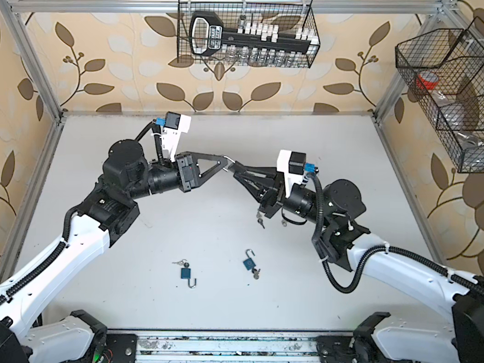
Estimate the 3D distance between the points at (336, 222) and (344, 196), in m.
0.055
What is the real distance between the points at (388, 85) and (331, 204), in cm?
79.0
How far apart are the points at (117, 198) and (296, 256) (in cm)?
53.9
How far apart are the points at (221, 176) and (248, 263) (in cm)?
35.0
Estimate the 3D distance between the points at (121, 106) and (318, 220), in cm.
90.8
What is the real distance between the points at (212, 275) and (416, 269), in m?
0.486
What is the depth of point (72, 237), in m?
0.511
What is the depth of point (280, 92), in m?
1.194
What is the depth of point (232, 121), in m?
1.224
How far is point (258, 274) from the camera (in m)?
0.866
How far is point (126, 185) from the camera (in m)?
0.561
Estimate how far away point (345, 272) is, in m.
0.618
